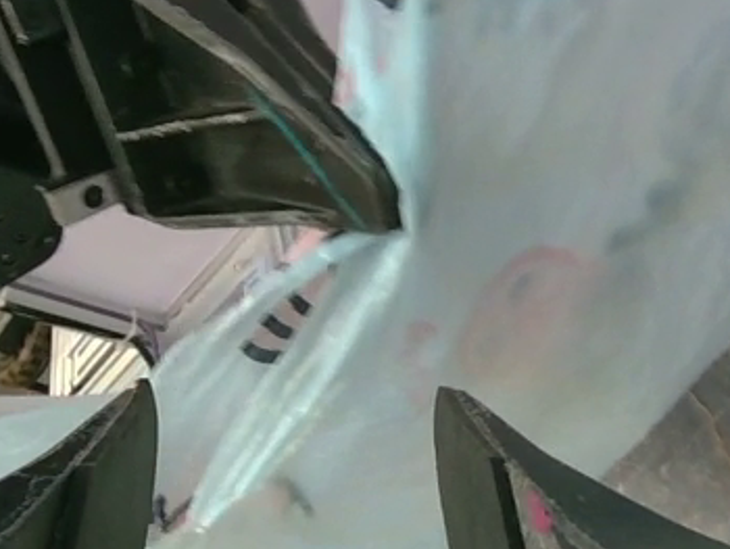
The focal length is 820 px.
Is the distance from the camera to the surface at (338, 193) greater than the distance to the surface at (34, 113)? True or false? False.
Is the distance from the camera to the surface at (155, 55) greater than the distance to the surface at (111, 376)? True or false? False.
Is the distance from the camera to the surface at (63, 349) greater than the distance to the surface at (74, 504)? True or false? True.
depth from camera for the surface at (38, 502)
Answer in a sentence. The estimated depth of the surface at (38, 502) from the camera is 8.9 centimetres.
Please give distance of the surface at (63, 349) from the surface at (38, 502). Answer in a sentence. The 3D distance between the surface at (63, 349) and the surface at (38, 502) comes to 108.1 centimetres.
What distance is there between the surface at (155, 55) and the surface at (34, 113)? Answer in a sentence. The distance separating the surface at (155, 55) and the surface at (34, 113) is roughly 3.5 centimetres.
